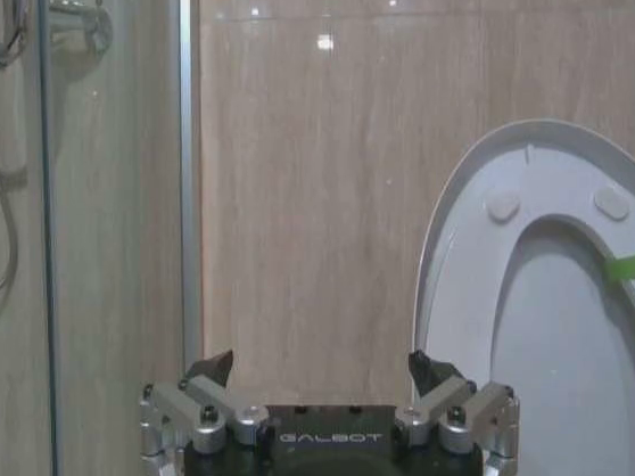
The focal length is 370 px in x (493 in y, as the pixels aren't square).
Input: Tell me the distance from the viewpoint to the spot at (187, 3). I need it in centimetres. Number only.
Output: 73.9
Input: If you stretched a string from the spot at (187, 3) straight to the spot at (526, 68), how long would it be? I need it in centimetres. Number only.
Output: 66.6
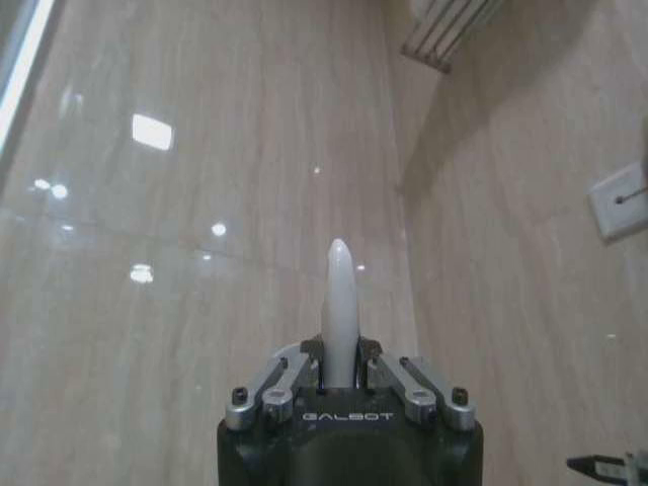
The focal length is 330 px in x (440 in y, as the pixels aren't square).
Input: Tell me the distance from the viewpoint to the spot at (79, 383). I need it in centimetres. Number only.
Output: 53.9
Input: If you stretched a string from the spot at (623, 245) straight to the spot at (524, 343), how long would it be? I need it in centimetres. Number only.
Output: 21.9
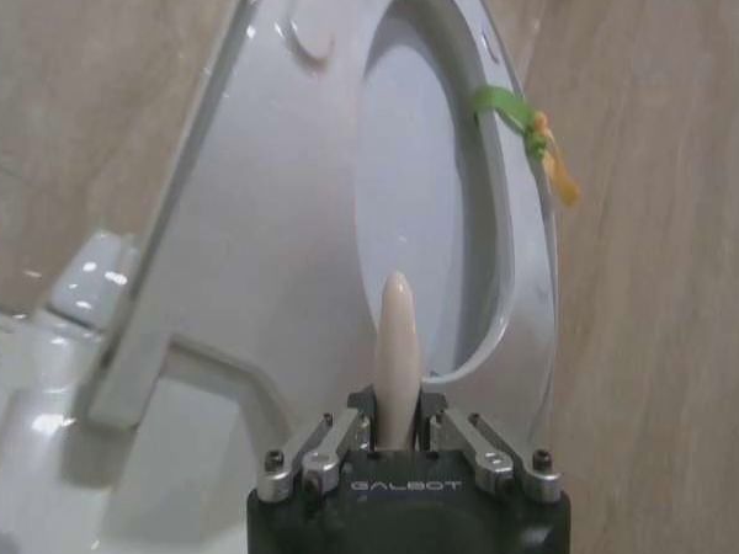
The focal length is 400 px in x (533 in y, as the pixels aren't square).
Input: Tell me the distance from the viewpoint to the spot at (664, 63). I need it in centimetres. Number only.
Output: 75.8
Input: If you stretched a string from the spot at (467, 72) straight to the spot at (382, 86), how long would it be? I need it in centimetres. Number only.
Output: 11.7
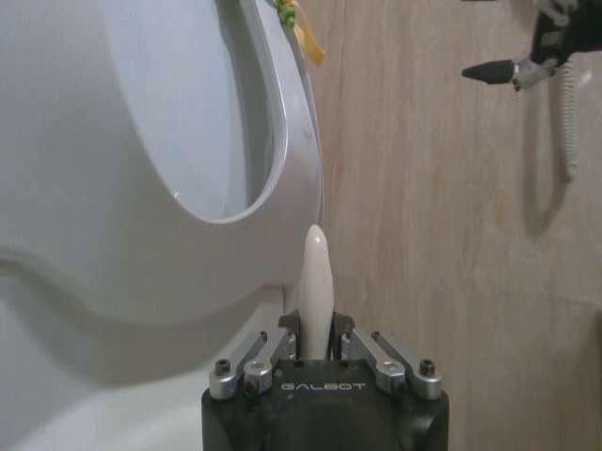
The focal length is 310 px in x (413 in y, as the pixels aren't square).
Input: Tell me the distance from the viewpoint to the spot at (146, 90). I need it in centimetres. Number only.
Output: 29.2
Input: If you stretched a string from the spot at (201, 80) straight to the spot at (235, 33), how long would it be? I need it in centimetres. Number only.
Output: 8.2
